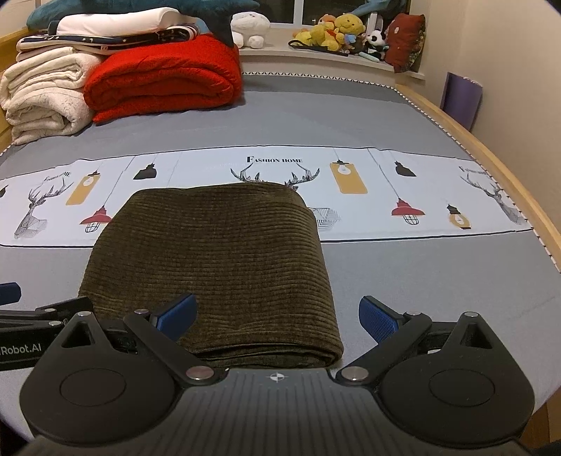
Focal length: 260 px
Does the surface at (291, 17) lie beyond 600 mm of the camera? (Y/N) Answer: Y.
How far into the scene is the surface at (179, 317), counting from the camera in millimetres? Answer: 108 mm.
Would you say the surface at (282, 233) sits under 180 mm away from the camera? (Y/N) Answer: N.
Tell me the depth offset from the surface at (335, 348) to the surface at (488, 321). (in millimetres) Answer: 66 mm.
From where this photo was taken, how far away is the surface at (218, 70) in millimetres? Answer: 701 mm.
Find the depth of the surface at (209, 215). (in millimetres) Answer: 347 mm.
How far apart are the surface at (179, 317) and the surface at (282, 233) in real space, point to point in millimetres? Answer: 223 mm.
Can you estimate how far the surface at (209, 215) is from the surface at (218, 70) in millimetres? Answer: 619 mm.
